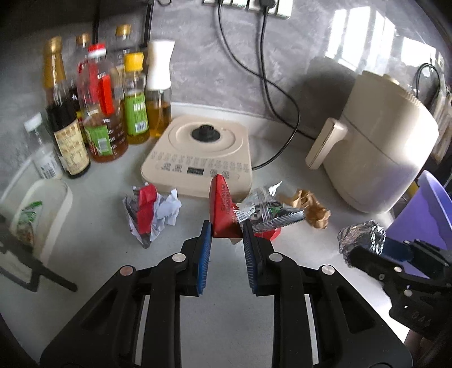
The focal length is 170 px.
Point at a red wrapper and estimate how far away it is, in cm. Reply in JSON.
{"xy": [223, 211], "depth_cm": 12.2}
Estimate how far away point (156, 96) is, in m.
0.299
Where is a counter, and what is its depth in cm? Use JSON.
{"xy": [93, 226], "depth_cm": 18.3}
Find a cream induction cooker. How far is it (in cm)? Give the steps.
Location: (197, 153)
Edge pixels: (150, 150), (251, 163)
Size in pixels = √((251 − 150)² + (163 − 150)²) = 102 px
Physical size ≈ 17.1 cm
Distance = focal length × physical size / size in pixels = 170 × 17.1 / 102 = 28.5 cm
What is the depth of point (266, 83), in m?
0.334
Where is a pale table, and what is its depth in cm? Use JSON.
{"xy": [226, 325], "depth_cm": 13.4}
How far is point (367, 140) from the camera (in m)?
0.219
